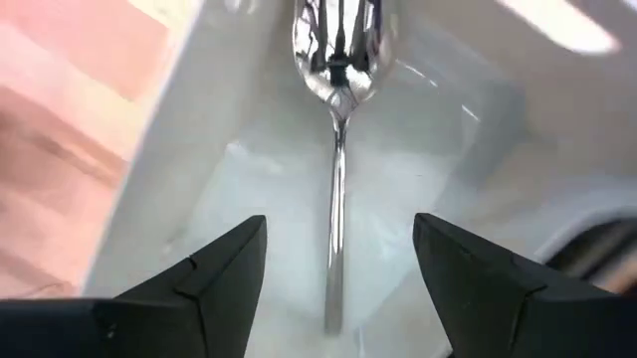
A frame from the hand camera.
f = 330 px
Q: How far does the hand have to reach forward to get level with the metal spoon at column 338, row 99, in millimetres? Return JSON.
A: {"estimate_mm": 50}
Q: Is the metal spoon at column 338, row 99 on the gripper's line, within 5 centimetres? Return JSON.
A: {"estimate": true}
